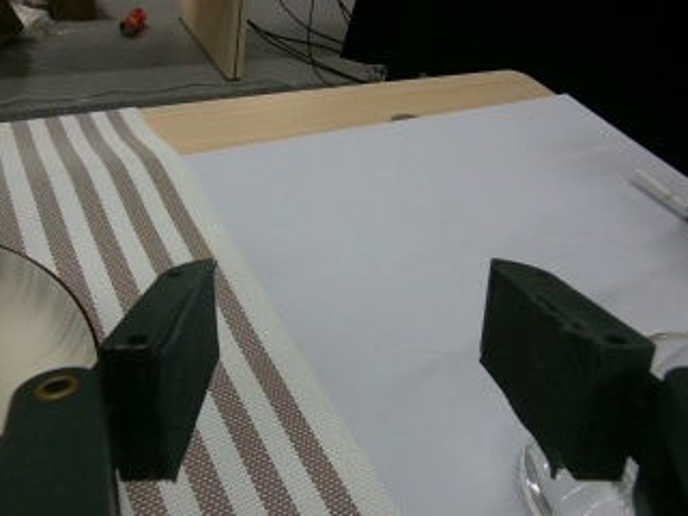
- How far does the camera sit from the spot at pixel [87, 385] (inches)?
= 2.5
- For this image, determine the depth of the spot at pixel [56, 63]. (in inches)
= 61.2
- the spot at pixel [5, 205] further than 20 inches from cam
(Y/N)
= N.
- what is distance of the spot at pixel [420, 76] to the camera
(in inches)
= 62.7
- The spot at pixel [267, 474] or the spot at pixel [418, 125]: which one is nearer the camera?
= spot at pixel [267, 474]
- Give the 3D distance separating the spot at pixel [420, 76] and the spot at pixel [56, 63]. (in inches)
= 49.6
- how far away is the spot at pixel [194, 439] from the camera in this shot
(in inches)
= 7.7
